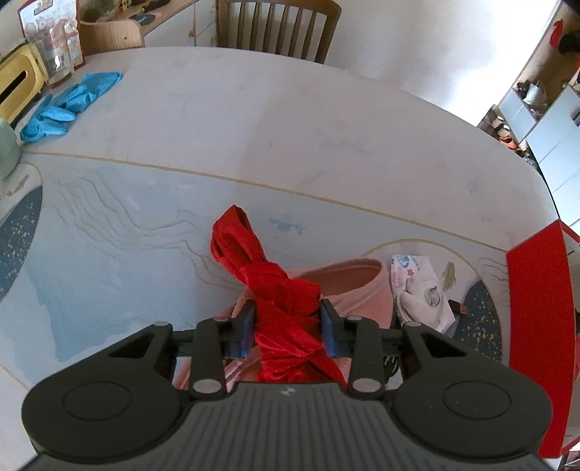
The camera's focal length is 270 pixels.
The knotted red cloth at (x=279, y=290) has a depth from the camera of 13 cm.
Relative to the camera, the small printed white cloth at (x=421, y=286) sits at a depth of 23 cm.
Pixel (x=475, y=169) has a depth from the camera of 36 cm.
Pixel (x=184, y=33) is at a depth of 57 cm.
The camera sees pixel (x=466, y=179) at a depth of 35 cm.
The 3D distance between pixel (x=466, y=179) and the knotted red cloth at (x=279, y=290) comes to 37 cm.
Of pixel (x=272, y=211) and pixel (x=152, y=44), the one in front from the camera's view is pixel (x=272, y=211).
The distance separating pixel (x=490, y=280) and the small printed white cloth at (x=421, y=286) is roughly 15 cm.
